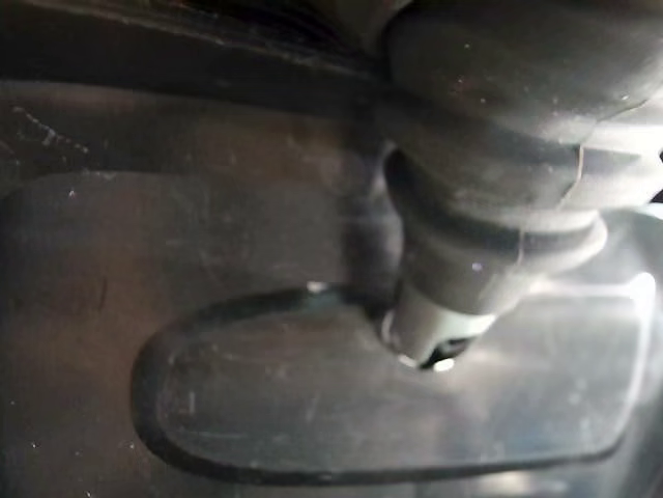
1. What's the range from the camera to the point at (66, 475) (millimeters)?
That's 95 mm.
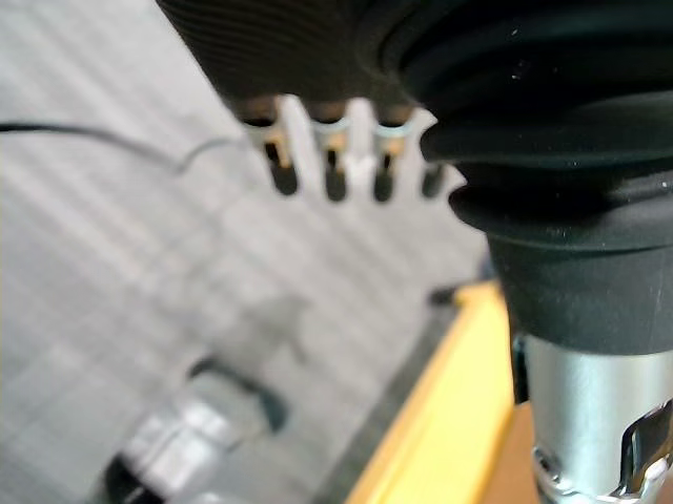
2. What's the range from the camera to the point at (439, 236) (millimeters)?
That's 852 mm.
